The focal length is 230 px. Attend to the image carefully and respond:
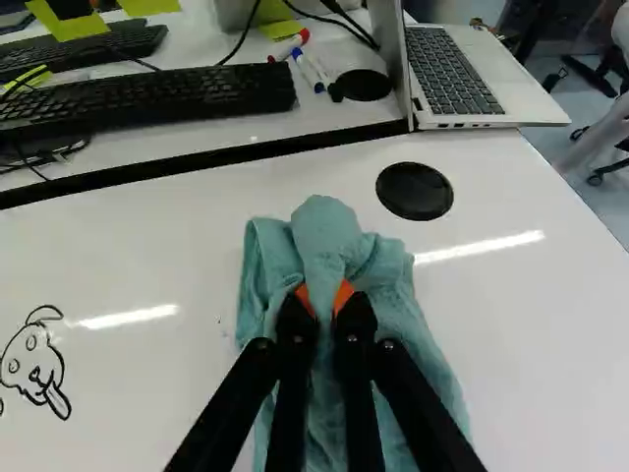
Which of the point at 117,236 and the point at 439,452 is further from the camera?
the point at 117,236

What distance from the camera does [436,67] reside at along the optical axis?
0.374m

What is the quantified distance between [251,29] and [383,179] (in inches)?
18.23

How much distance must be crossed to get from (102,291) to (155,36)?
19.81 inches

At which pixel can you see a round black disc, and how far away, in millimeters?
(415,192), 276 millimeters

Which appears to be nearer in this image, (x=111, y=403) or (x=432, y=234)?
(x=111, y=403)

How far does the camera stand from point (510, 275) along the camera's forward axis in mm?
228

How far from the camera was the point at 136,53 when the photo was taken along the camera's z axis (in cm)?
41.8

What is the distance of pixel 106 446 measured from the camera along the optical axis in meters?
0.165

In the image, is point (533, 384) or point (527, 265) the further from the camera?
point (527, 265)

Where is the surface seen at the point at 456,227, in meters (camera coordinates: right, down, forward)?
(0.145, -0.019, 0.255)

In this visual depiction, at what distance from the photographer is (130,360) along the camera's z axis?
19.4cm

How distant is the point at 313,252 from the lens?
0.522ft

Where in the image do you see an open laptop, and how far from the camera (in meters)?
[457,74], 0.368 meters

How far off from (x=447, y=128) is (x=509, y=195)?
0.118 meters

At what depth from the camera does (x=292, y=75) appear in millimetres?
388

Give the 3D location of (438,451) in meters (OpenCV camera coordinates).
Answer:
(0.040, 0.072, 0.080)

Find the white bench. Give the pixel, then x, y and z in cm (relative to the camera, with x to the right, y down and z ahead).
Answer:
[148, 247], at (-18.3, 0.2, 24.4)

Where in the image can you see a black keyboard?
(148, 101)

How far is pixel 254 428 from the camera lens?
0.170 metres

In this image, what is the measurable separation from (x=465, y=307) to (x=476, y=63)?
1.374ft

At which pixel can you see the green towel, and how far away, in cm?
[329,231], 16.9 cm
